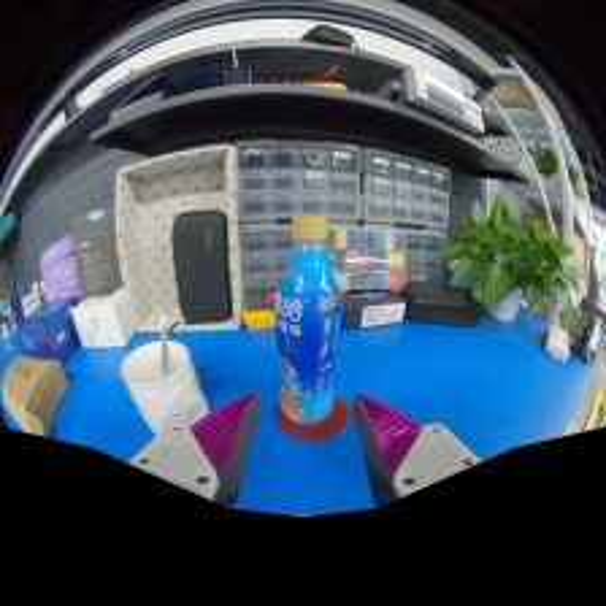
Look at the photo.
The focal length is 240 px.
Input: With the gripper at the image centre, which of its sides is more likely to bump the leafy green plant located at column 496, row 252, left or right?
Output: Right.
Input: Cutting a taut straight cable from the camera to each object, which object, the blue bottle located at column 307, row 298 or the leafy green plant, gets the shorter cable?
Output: The blue bottle.
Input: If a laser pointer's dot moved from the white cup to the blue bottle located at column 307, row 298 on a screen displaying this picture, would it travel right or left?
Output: Right.
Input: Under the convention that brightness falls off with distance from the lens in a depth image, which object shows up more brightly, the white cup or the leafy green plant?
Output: The white cup.
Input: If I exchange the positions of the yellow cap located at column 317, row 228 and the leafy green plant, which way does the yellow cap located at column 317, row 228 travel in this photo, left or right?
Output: Right.
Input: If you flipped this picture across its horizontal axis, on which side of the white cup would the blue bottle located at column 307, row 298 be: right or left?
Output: Right.
